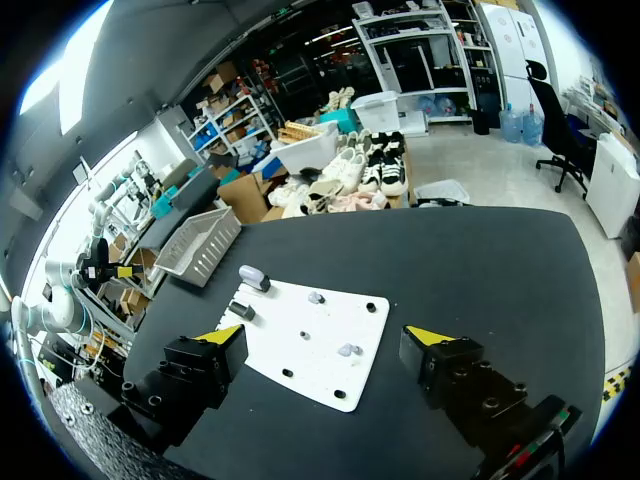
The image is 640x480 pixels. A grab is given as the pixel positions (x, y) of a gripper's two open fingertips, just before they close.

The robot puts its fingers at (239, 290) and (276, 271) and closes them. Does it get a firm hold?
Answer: Yes

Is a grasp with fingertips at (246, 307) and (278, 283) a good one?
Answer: No

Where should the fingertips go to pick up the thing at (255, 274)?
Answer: [[251, 291], [264, 271]]

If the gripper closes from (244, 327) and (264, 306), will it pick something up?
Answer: Yes

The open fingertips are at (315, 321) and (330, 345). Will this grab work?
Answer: No

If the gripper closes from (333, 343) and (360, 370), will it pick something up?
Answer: Yes

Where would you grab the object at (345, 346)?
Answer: [[342, 342], [360, 361]]

